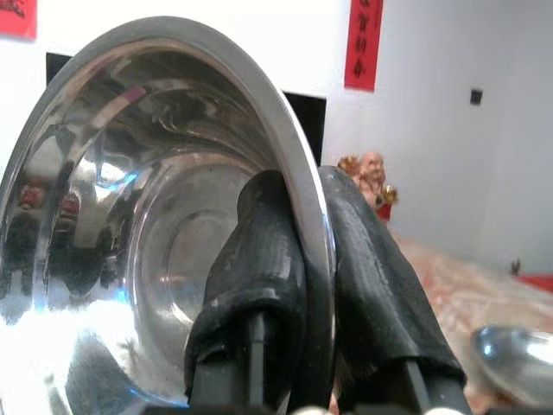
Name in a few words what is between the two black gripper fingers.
the rim of a shiny metal bowl
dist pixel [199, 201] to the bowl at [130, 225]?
0.034 m.
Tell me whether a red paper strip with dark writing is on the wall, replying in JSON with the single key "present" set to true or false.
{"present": true}
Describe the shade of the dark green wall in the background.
The wall in the background is not dark green; it is a pale white.
